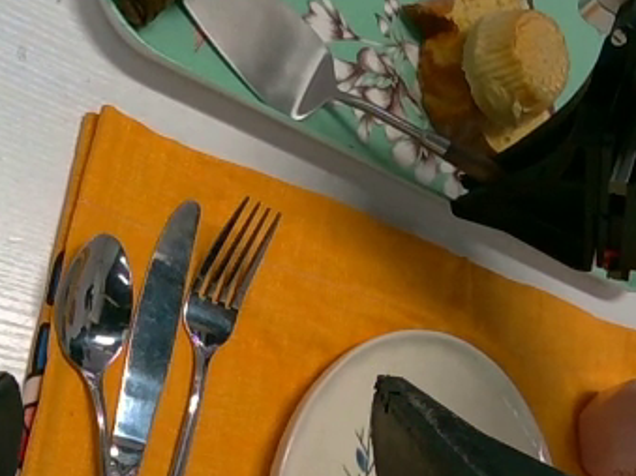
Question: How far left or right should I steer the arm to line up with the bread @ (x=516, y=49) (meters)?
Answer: 0.160 meters right

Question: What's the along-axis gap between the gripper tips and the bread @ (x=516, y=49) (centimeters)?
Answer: 26.9 centimeters

